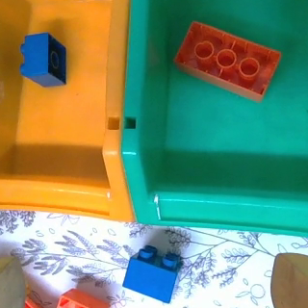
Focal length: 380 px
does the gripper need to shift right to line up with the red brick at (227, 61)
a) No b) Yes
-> b
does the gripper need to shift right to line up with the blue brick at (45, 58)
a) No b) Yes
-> a
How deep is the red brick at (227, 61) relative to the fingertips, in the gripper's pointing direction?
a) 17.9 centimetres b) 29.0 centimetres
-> a
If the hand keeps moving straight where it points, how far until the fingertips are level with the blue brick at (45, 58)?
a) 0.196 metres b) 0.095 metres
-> a
